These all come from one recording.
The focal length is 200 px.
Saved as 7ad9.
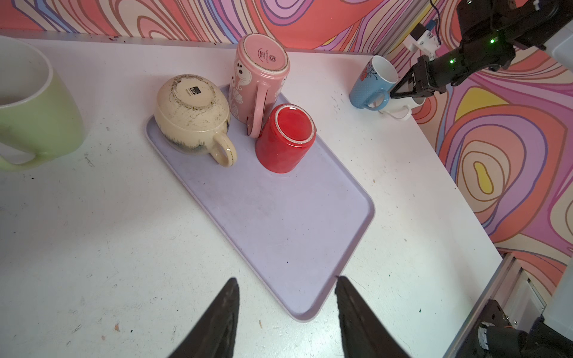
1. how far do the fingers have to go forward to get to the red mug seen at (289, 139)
235 mm
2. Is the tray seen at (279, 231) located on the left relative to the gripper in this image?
Yes
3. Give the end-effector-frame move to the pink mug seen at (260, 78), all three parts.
37 mm left, 76 mm up, 266 mm forward
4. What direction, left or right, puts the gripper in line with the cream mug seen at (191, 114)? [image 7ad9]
Left
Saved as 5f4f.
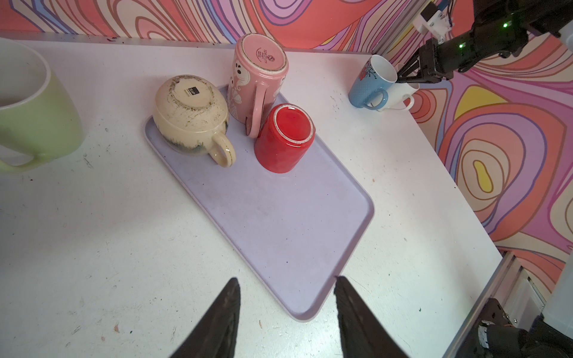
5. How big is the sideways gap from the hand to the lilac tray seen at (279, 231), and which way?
11 mm left
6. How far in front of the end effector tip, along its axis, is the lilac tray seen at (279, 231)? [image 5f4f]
196 mm
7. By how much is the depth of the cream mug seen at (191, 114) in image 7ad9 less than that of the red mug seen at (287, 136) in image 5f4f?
50 mm
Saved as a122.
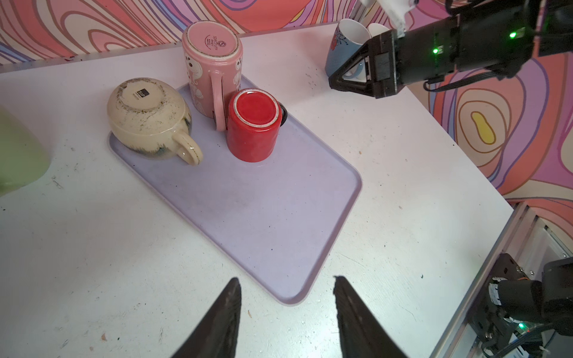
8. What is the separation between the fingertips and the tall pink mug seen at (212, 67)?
295 mm
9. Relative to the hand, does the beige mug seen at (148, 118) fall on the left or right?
Left
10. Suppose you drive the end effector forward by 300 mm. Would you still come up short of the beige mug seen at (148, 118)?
No
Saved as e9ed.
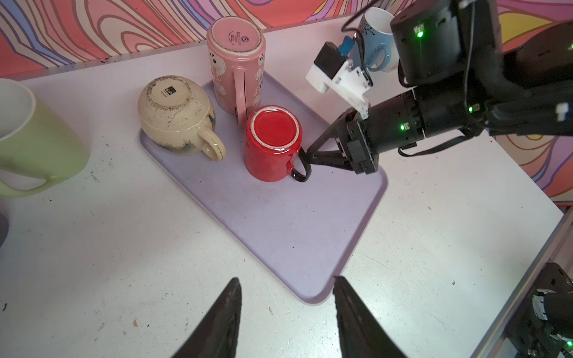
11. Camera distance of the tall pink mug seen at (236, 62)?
284 mm
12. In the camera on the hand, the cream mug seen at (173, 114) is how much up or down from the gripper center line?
38 mm up
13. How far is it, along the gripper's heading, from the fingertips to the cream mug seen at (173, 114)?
206 mm
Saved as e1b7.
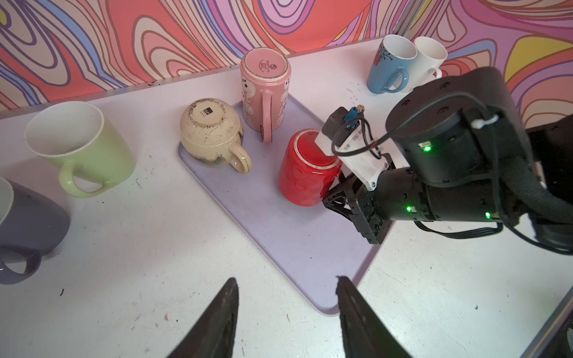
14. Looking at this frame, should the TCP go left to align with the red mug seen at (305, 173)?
No
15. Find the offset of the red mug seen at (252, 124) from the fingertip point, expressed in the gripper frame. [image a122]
48 mm left, 19 mm up, 234 mm forward
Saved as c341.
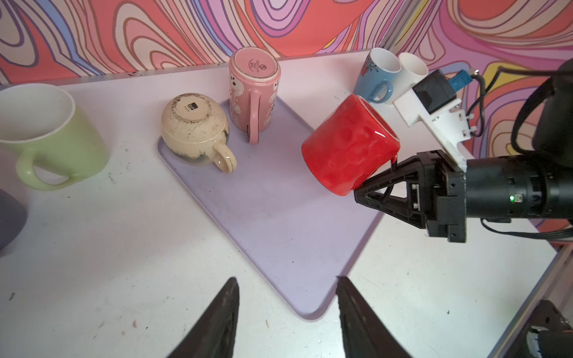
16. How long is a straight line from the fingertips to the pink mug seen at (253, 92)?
293 mm
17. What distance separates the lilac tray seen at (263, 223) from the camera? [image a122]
325 mm
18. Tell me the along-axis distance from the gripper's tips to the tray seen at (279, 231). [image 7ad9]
197 mm
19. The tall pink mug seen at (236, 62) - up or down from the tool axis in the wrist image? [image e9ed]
Up
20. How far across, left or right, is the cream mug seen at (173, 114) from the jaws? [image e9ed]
146 mm left
